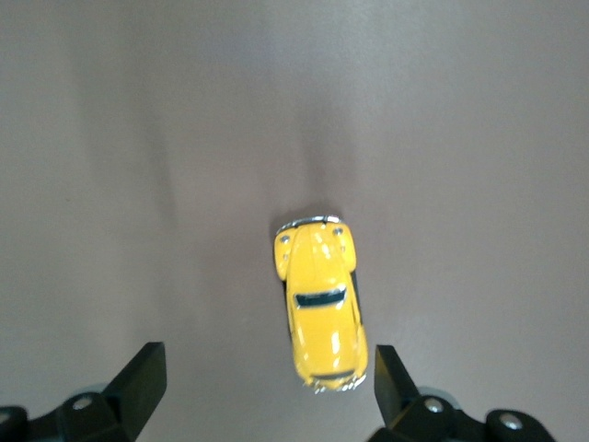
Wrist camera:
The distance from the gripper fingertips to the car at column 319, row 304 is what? 0.040 meters
